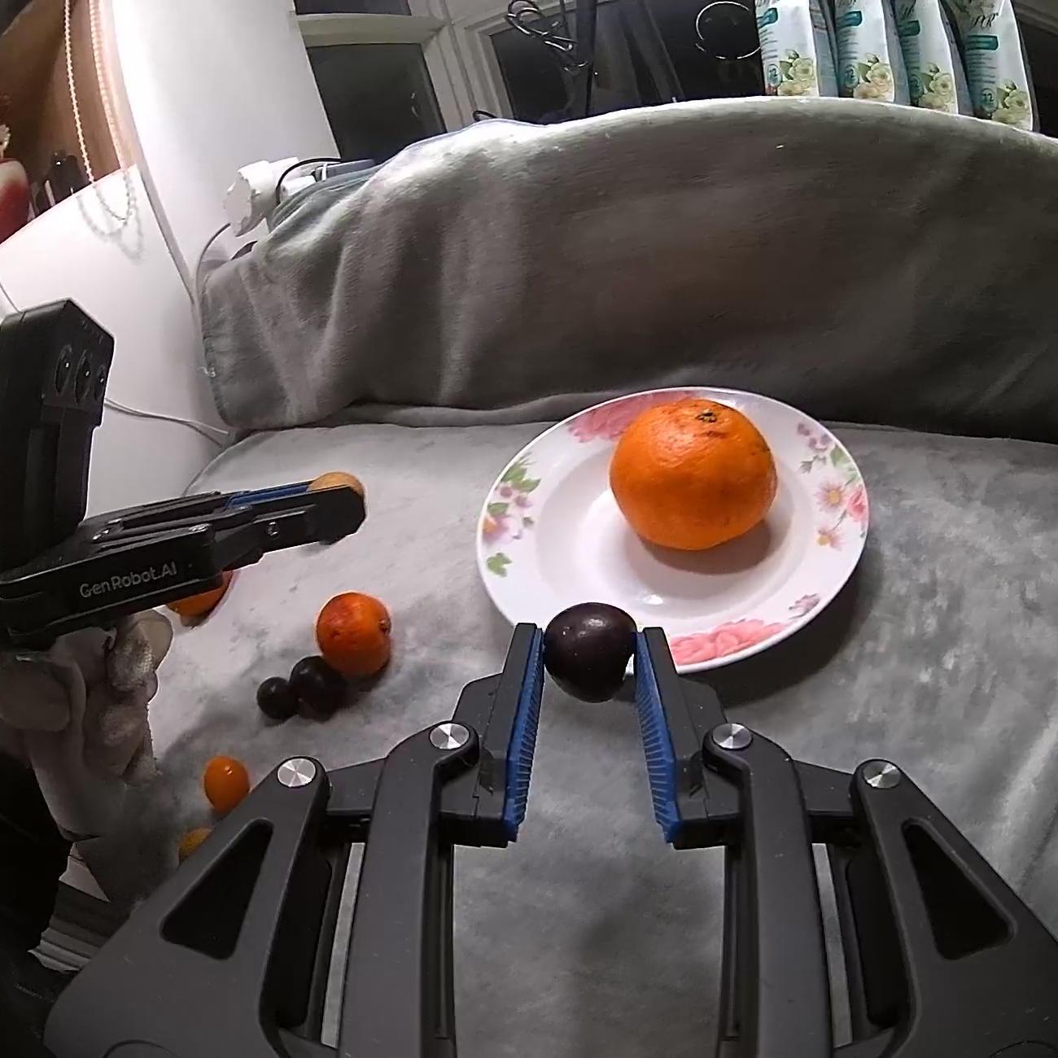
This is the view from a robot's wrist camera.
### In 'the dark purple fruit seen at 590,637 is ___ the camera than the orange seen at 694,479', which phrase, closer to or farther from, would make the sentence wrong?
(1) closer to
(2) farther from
2

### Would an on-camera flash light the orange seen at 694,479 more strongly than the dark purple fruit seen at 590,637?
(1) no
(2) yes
1

